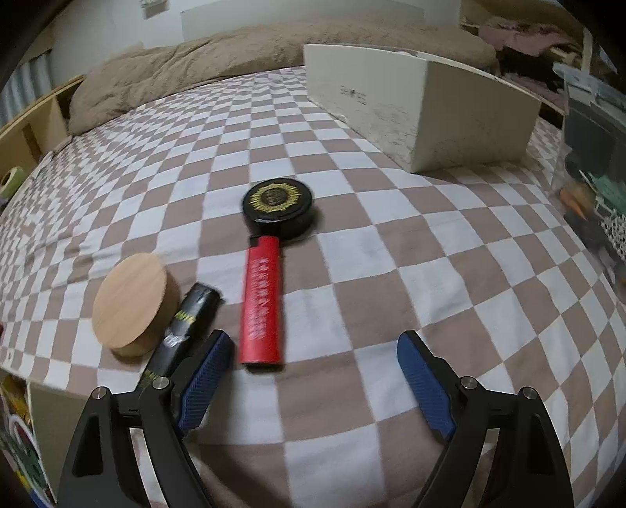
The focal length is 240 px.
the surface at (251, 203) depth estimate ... 6 in
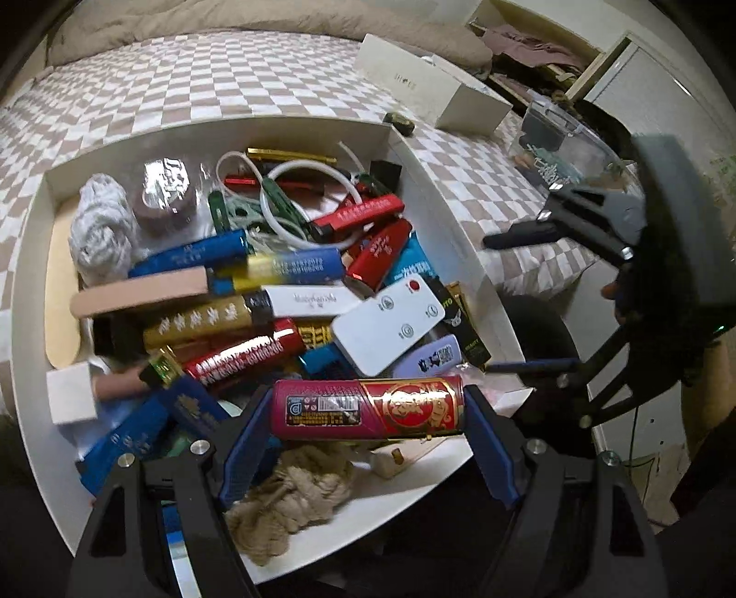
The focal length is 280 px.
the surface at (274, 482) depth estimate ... 5 in
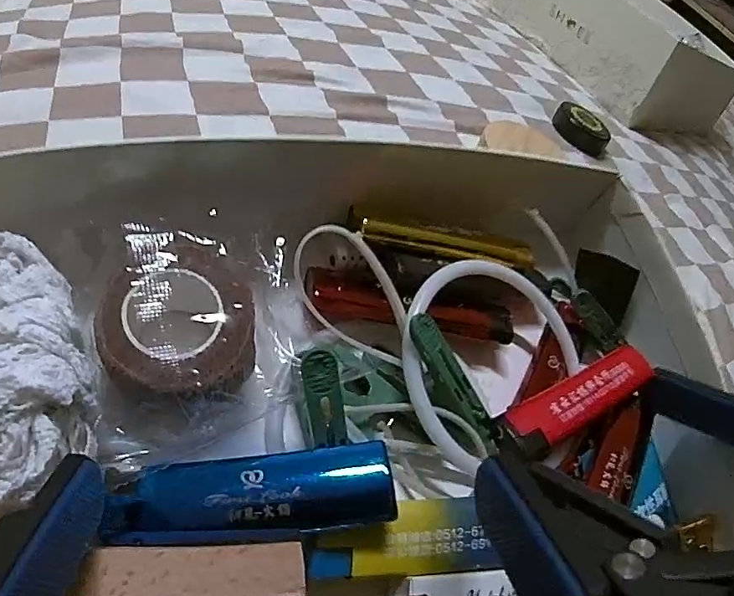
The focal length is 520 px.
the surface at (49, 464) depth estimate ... 4 in
